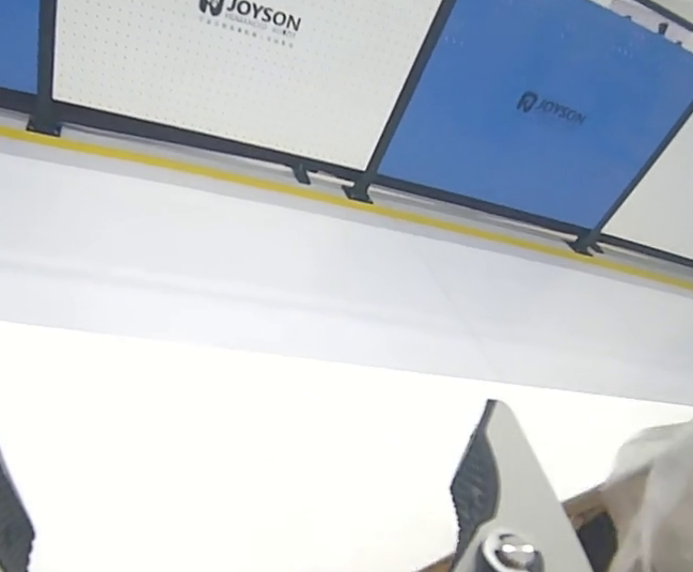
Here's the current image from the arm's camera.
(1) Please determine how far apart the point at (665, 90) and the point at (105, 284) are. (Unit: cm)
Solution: I get 275.1 cm.
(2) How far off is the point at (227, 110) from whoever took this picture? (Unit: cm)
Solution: 227.2 cm or so.
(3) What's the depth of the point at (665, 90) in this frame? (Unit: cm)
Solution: 285.4 cm or so.
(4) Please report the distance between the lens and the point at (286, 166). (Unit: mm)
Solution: The depth is 2583 mm.
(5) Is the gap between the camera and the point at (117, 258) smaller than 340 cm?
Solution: yes
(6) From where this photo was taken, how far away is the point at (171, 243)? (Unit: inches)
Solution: The depth is 68.8 in.
